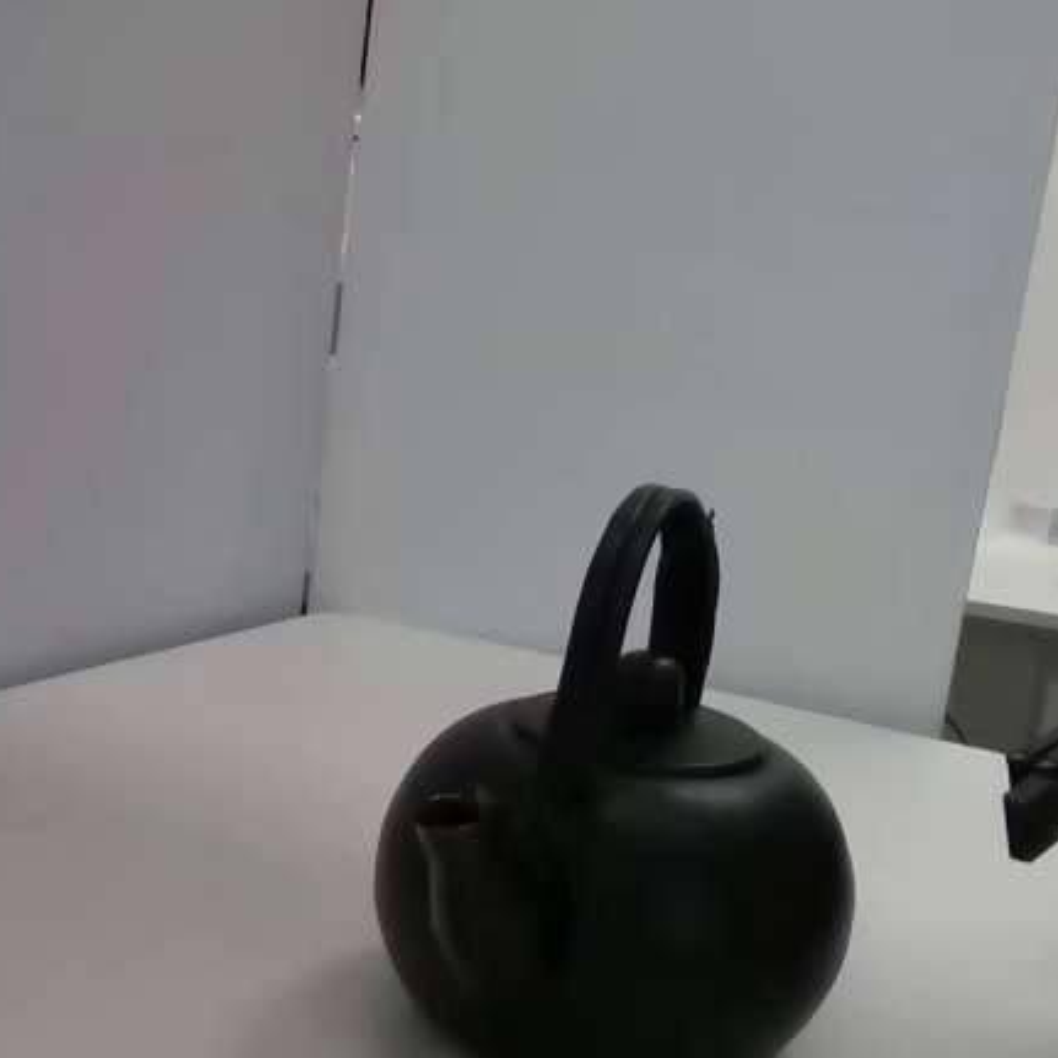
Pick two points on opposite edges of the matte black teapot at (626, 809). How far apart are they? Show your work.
True span ≈ 11.8 cm
Edge pixels: (496, 705), (833, 975)
Span in the image = √((833 − 496)² + (975 − 705)²) = 432 px
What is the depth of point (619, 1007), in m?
0.367
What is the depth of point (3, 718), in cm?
64.2
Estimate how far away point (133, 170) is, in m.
0.710
